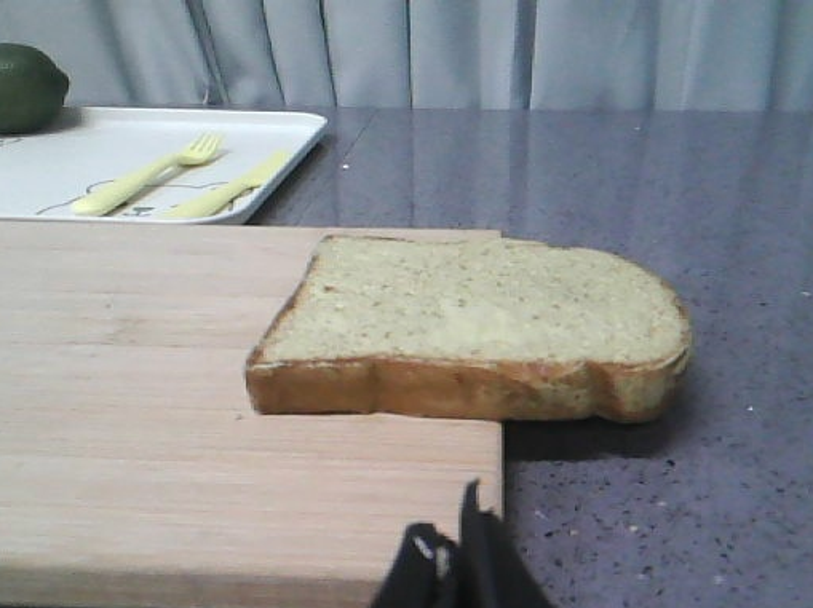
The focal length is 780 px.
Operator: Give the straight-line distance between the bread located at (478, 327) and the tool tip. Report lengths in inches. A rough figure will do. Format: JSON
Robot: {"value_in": 6}
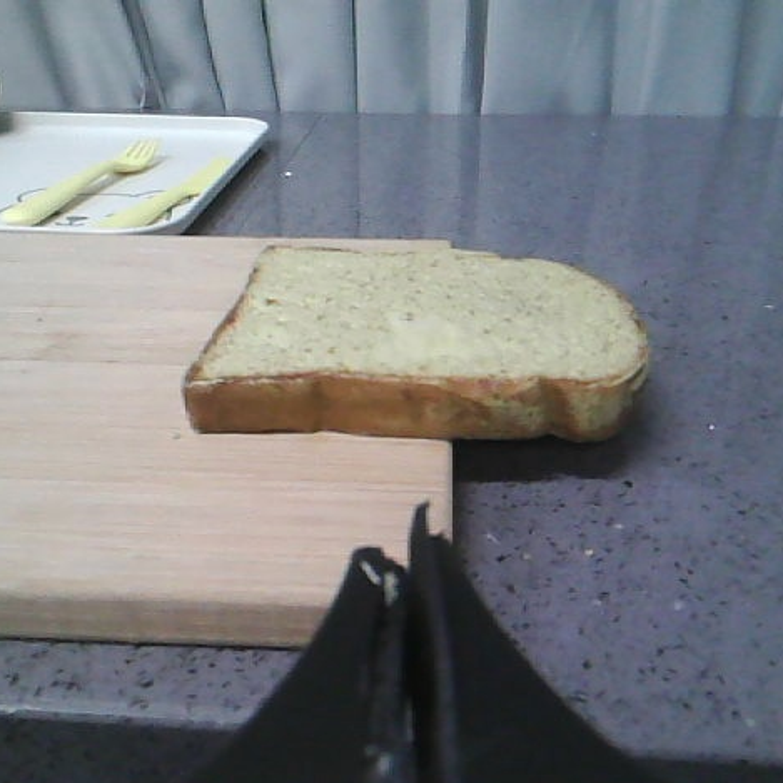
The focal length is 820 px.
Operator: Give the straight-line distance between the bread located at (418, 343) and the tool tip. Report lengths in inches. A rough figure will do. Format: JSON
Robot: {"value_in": 6}
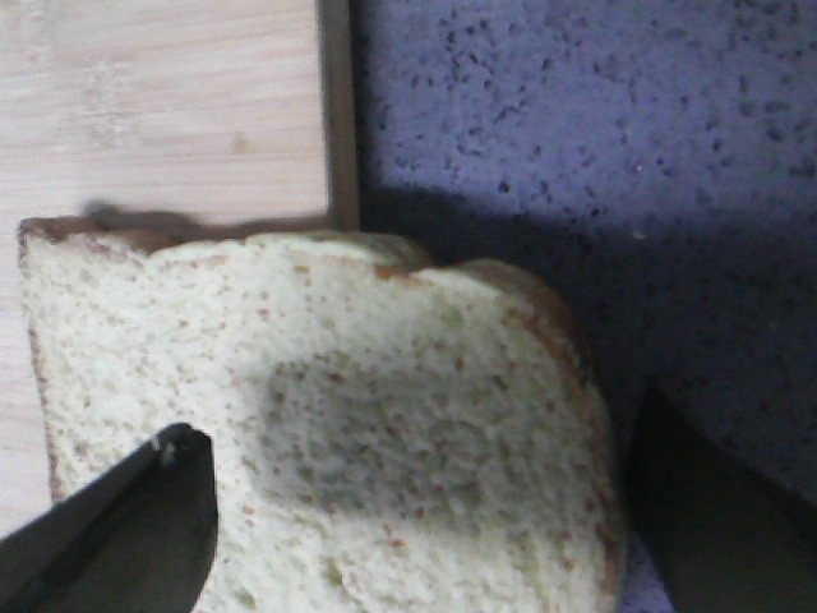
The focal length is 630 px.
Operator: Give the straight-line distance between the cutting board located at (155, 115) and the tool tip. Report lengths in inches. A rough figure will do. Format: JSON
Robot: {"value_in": 4}
